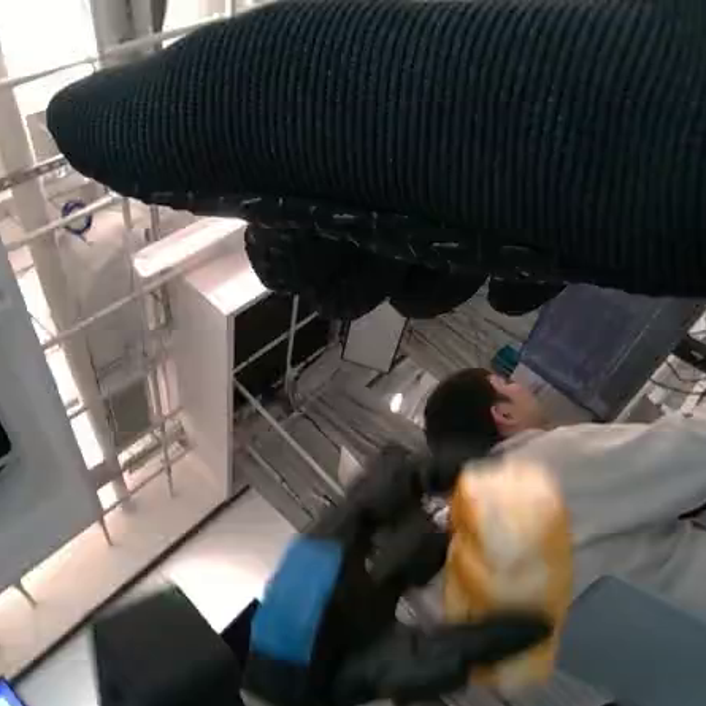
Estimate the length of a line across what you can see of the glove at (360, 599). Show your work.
Real size ≈ 8.6 cm
Endpoints: (317, 524), (417, 698)
Size in pixels = √((417 - 317)² + (698 - 524)²) = 201 px
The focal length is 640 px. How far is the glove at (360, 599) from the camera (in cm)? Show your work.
Distance = focal length × real size / size in pixels = 640 × 8.6 / 201 = 27.4 cm
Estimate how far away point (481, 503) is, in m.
0.272
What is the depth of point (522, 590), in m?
0.268
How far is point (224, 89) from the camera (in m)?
0.080
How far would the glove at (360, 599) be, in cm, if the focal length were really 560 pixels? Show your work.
Distance = focal length × real size / size in pixels = 560 × 8.6 / 201 = 24.0 cm
